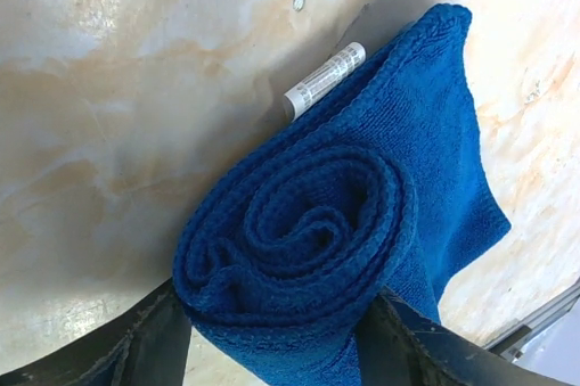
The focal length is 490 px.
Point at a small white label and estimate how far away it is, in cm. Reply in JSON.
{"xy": [305, 93], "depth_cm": 13.4}
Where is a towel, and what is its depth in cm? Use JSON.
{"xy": [352, 211], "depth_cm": 13.6}
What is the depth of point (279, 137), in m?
0.135
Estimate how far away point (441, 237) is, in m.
0.204
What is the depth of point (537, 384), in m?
0.071
